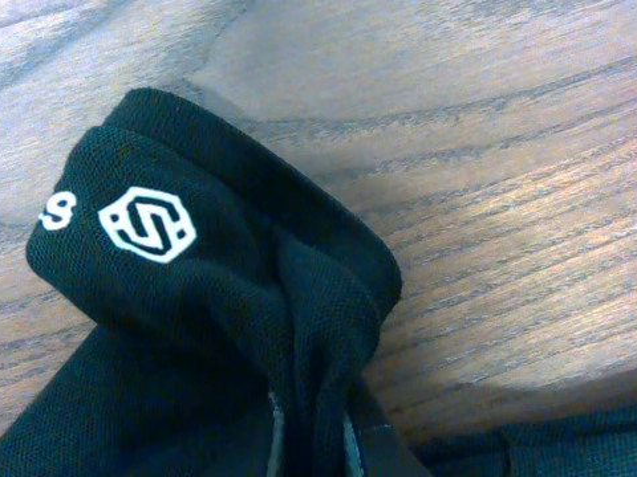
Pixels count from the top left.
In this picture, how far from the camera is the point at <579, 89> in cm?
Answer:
12.1 cm.
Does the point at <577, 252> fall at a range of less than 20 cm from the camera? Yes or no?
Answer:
Yes.
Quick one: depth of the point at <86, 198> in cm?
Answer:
9.6 cm.
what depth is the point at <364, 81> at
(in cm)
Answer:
12.3 cm.
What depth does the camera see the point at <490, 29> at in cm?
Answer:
12.6 cm.
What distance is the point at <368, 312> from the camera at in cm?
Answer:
9.8 cm.
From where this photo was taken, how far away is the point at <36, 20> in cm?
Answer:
13.1 cm.
